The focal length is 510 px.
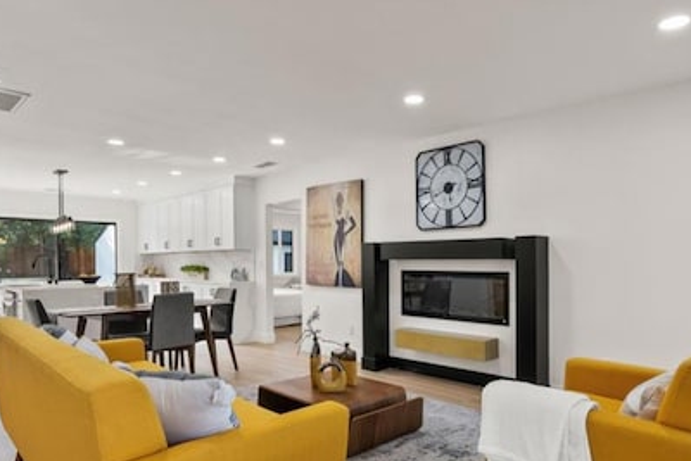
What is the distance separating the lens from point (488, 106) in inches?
159

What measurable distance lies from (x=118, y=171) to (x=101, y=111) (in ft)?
9.39

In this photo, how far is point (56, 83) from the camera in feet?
11.8

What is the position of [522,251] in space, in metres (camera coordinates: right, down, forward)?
(1.45, 0.17, 4.05)

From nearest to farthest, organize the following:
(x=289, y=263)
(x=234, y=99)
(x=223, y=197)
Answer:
(x=234, y=99) → (x=223, y=197) → (x=289, y=263)

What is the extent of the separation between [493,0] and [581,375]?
80.4 inches

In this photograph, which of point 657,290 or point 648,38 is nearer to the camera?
point 648,38

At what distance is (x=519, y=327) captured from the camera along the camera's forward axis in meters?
4.04

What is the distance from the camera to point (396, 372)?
17.0 feet

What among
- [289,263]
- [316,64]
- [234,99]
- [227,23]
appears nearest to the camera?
[227,23]

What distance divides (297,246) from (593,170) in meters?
7.18

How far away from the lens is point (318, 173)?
6.32 meters

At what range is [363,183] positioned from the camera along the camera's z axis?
18.7 feet

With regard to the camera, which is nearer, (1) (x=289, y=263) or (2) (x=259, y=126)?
(2) (x=259, y=126)

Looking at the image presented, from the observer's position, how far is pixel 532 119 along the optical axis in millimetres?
4257

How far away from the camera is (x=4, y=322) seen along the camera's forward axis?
2.87m

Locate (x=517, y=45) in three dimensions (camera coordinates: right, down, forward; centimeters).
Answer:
(99, -106, 291)

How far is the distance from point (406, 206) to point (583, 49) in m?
2.56

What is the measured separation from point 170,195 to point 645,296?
748 cm

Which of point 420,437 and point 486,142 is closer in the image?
point 420,437

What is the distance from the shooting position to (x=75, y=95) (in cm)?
386

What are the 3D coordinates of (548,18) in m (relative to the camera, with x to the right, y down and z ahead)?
(1.04, -1.07, 2.56)

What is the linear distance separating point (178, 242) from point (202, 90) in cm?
527
